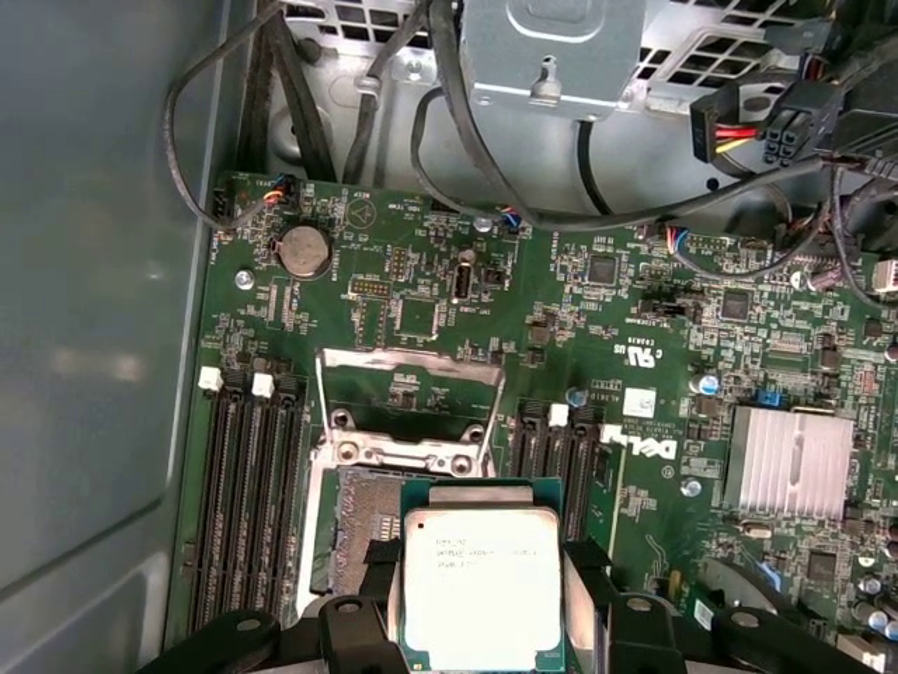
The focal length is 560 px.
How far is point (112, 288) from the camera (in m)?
0.169
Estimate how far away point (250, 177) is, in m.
0.228
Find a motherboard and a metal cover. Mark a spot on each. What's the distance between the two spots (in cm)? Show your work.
Motherboard: pixel (709, 417), depth ≈ 23.3 cm
Metal cover: pixel (790, 457), depth ≈ 22.1 cm
Gap across the image ≈ 3.2 cm
Depth gap = 23.3 − 22.1 = 1.2 cm
Total distance = √(gap across the image² + depth gap²) = √(3.2² + 1.2²) = 3.4 cm
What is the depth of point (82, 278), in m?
0.154
